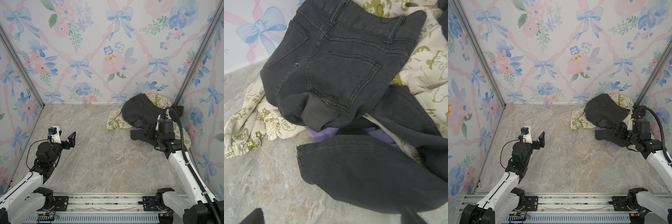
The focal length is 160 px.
Which gripper-frame move puts the fingers right at the charcoal-black garment seen at (331, 67)? Answer in a sentence.
The TCP reaches the charcoal-black garment seen at (331, 67) after a tool-frame translation of 0cm left, 5cm up and 23cm forward.
Would the gripper still be short of the black trouser leg seen at (382, 171) after advancing 20cm in the direction it points? Return a boolean.
False
Which way is the black trouser leg seen at (382, 171) from the fingertips, left or right, and how far? Answer in a sentence.
The left/right displacement of the black trouser leg seen at (382, 171) relative to the tool tip is 7cm right.
